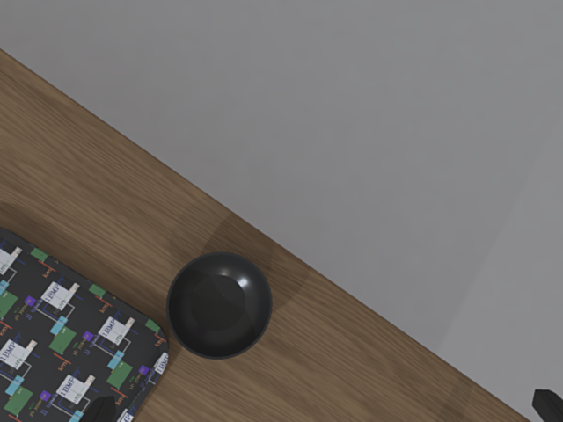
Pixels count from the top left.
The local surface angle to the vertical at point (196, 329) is 55°.
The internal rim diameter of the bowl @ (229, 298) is 8.9 centimeters.
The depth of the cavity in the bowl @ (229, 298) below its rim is 2.5 centimeters.
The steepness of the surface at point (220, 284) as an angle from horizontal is 0°.
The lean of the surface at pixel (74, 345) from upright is 90°.
